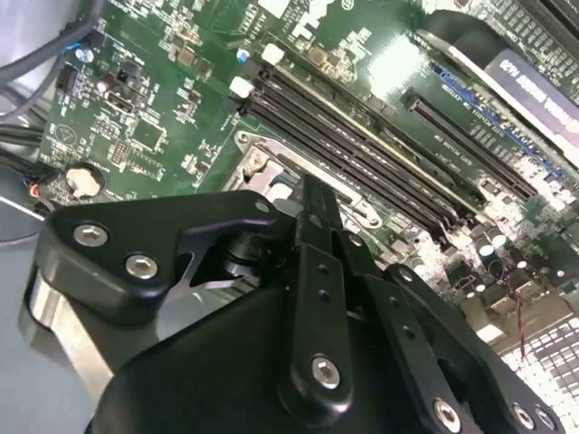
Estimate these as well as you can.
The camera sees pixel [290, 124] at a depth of 19.2 cm.
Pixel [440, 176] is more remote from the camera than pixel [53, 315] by 13.0 cm.
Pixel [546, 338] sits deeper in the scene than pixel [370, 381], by 14.2 cm.
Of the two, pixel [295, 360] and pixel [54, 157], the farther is pixel [54, 157].
